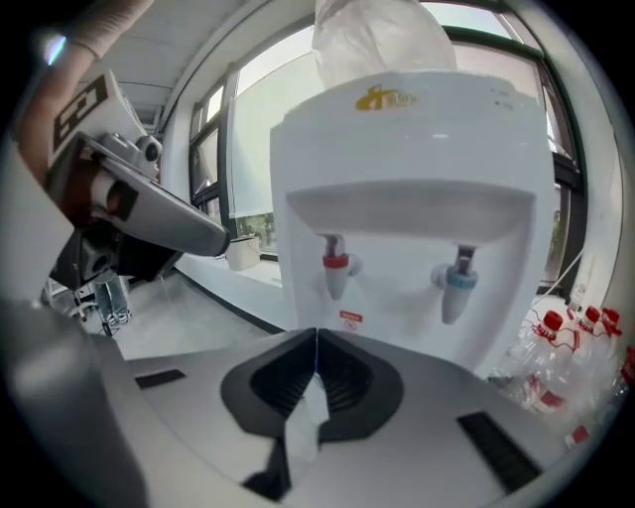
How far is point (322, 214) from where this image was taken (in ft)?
0.520

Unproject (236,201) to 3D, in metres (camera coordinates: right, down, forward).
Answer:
(-0.779, -0.505, 1.260)

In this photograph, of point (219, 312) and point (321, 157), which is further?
point (219, 312)

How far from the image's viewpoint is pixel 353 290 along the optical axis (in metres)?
0.171

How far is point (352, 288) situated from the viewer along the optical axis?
17.2 centimetres

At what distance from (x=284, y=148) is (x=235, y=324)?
1.183m

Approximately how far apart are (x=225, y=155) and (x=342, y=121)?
1.584m

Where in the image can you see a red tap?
(335,264)

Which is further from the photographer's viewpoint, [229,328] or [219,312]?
[219,312]

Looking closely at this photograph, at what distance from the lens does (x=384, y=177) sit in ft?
0.356

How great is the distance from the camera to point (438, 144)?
0.078 m

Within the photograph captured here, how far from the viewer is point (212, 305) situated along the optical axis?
1179mm

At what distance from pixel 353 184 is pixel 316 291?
14.3cm

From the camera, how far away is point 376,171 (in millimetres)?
110

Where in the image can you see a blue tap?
[459, 283]

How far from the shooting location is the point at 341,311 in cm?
19.2

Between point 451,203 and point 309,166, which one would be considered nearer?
point 451,203

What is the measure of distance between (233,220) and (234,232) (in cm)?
11.5

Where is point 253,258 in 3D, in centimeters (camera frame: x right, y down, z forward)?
(-47.7, 2.2, 103.0)

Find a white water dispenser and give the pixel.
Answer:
(417, 188)
